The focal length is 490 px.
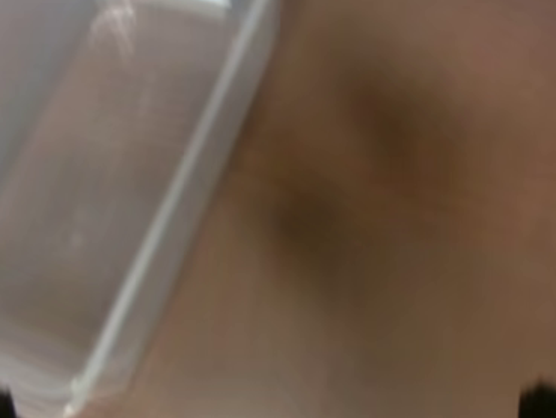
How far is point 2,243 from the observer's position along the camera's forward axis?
357 millimetres

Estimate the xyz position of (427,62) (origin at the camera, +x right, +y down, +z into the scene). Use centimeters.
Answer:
(11.5, -11.2, 38.1)

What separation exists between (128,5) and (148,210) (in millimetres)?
174

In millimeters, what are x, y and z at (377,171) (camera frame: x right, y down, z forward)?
(73, -27, 360)

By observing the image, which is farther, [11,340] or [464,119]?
[464,119]

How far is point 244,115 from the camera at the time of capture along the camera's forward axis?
0.38 metres

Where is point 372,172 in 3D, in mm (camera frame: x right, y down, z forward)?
(69, -26, 360)

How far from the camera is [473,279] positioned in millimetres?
336

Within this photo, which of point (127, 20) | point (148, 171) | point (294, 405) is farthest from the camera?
point (127, 20)

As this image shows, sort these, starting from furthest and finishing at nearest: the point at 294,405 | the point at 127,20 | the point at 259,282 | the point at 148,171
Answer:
the point at 127,20 → the point at 148,171 → the point at 259,282 → the point at 294,405

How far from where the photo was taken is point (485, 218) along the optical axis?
1.139 ft

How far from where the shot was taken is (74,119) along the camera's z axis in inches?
14.98

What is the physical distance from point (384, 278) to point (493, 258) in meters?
0.08

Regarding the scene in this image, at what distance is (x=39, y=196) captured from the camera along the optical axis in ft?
1.20

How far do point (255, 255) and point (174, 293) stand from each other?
2.47 inches

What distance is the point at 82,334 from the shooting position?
33.7 cm

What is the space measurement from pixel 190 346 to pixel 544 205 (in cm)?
26.9

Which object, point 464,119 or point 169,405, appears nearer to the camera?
point 169,405

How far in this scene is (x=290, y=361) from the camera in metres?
0.33

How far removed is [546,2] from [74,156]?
1.268 ft

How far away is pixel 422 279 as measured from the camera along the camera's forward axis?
338 mm

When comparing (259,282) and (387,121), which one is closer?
(259,282)

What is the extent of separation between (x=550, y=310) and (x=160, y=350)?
0.27m
